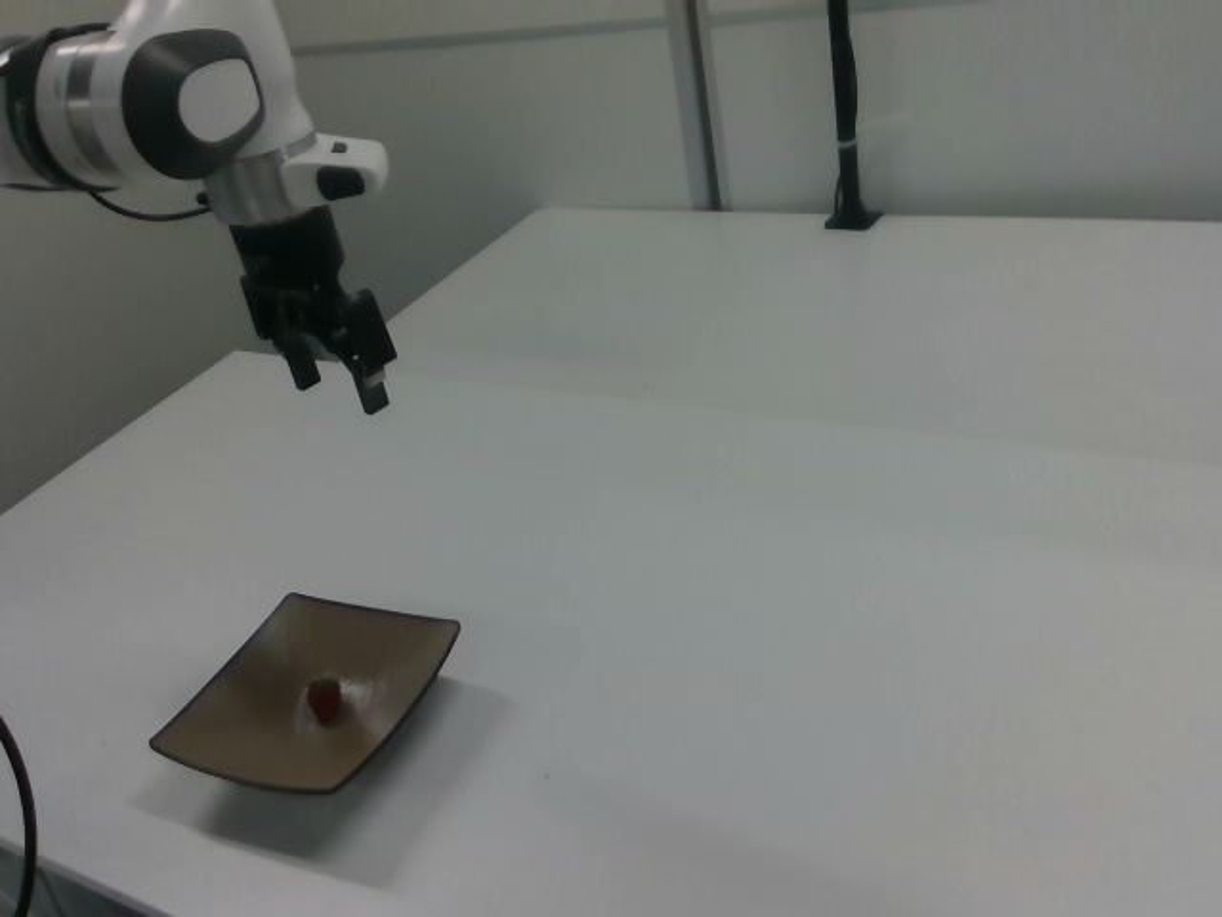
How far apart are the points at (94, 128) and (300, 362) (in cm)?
29.4
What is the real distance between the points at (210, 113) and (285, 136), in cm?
8.9
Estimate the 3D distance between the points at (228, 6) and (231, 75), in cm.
5.5
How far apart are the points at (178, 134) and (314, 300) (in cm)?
19.2
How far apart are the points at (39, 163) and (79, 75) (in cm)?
7.3
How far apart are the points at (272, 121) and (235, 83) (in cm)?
6.1
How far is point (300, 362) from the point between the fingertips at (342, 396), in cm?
5.0
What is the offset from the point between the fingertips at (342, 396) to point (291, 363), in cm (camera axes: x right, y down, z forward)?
-4.4, -2.7, 0.6
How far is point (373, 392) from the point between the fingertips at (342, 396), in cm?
6.0
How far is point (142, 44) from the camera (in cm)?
70.5
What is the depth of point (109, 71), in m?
0.700
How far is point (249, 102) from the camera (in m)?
0.757
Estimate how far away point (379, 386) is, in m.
0.915
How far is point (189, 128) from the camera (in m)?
0.717
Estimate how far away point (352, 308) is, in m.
0.862
